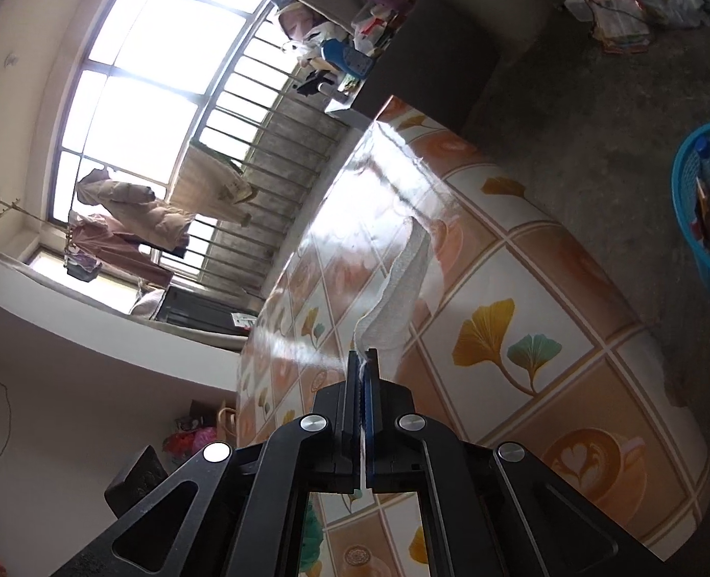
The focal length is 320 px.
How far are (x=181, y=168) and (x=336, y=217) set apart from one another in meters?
2.159

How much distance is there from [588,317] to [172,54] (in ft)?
9.184

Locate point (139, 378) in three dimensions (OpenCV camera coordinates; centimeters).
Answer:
(-109.9, 45.9, 127.3)

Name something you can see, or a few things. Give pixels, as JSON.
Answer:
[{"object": "tissue", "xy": [399, 296]}]

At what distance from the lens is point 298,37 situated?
1.149 metres

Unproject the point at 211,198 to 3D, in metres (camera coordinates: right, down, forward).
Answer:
(-1.111, -0.684, 2.163)

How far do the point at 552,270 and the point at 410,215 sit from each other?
6.24 inches

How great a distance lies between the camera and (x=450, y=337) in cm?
20.7

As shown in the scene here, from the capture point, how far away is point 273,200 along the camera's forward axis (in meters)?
2.411

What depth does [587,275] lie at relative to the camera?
14.9 centimetres

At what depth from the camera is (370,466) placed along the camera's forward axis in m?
0.070

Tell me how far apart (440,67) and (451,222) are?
971 millimetres

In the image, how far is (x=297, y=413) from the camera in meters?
0.379

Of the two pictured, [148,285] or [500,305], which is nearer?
[500,305]

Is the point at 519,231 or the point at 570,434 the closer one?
the point at 570,434

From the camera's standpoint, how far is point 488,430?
0.157 m

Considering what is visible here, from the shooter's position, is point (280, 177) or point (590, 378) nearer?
point (590, 378)

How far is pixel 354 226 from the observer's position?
39.4 cm
